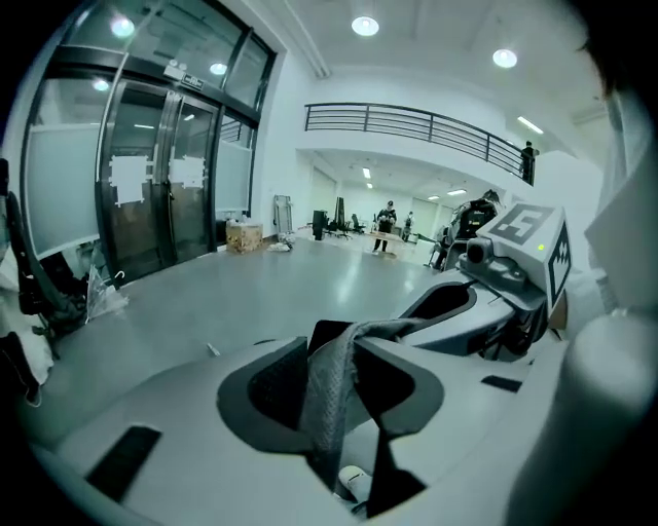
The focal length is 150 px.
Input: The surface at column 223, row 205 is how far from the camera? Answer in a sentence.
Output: Seen from the camera, the surface at column 223, row 205 lies at a depth of 241 cm.
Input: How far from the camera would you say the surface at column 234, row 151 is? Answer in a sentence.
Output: Looking through the camera, the surface at column 234, row 151 is about 221 cm away.
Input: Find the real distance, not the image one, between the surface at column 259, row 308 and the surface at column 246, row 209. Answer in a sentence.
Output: The surface at column 259, row 308 and the surface at column 246, row 209 sit about 242 cm from each other.
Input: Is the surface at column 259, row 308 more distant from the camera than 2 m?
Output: No.
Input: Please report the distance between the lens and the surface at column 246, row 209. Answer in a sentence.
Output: The surface at column 246, row 209 sits 296 cm from the camera.
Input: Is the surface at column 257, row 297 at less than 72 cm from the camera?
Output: No.
